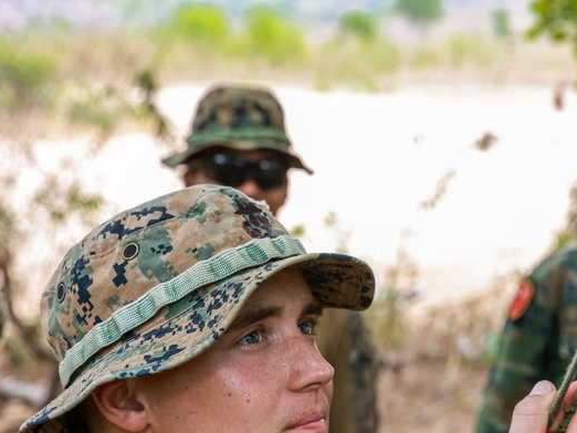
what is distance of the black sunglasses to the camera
2.75 m

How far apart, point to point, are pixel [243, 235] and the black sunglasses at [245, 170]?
0.96 m

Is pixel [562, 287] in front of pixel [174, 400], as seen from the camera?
no

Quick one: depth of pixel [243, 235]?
1.81 m

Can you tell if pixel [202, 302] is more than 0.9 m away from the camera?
yes

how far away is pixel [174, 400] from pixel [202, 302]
0.11 m

